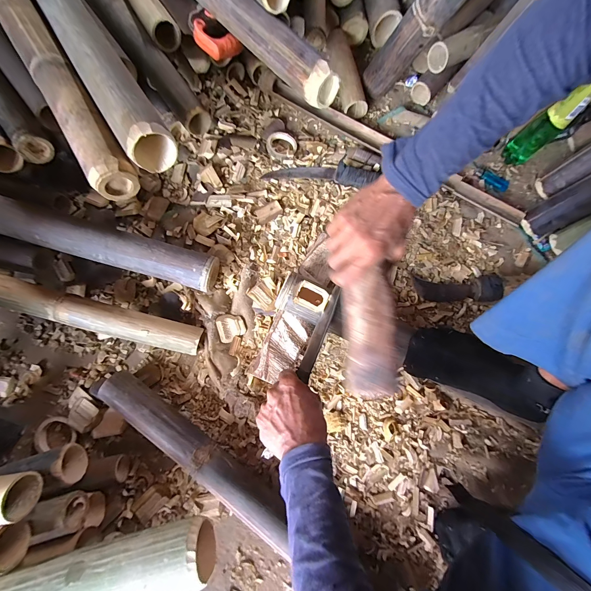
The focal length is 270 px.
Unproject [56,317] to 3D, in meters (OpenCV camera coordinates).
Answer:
(-0.428, 0.039, 0.495)

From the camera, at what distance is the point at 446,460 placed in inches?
20.26

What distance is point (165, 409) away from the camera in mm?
508

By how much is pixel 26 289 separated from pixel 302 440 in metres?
0.546

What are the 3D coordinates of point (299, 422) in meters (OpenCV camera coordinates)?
(0.005, 0.165, 0.358)

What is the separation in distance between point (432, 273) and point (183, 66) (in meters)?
0.719

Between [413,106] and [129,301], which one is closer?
[129,301]

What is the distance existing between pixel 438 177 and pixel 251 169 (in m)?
0.466

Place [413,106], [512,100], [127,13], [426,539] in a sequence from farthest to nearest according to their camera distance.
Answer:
[413,106] → [127,13] → [426,539] → [512,100]

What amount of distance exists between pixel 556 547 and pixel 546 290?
10.40 inches

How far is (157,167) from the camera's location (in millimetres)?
421

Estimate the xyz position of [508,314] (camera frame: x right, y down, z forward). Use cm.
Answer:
(23.5, 2.1, 30.2)

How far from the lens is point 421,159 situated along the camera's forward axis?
1.004 feet

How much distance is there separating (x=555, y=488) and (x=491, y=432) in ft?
0.755

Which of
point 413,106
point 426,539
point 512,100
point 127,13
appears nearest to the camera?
point 512,100

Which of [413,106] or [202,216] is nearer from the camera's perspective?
[202,216]

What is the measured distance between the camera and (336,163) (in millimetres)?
652

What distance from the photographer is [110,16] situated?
0.566 m

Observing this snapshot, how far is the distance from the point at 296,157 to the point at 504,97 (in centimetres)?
46.2

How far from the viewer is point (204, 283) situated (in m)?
0.529

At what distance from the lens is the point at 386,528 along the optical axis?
48.8cm

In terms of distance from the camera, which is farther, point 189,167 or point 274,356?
point 189,167

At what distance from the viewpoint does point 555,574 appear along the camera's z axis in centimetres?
26.9
